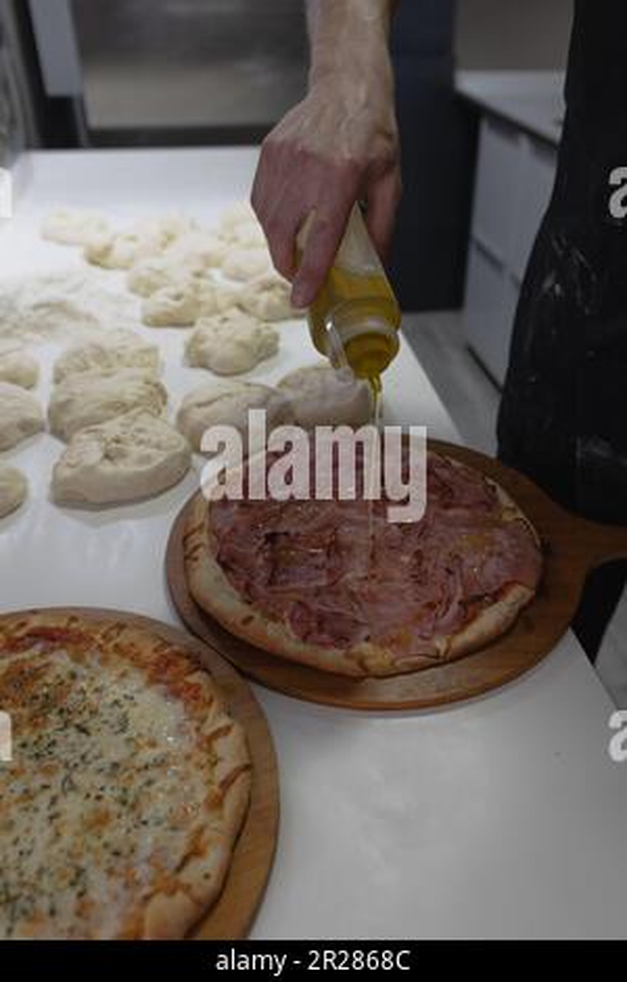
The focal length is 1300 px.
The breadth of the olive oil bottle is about 0.068 meters.
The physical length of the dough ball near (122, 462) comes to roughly 0.126 meters.
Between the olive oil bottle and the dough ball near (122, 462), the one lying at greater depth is the dough ball.
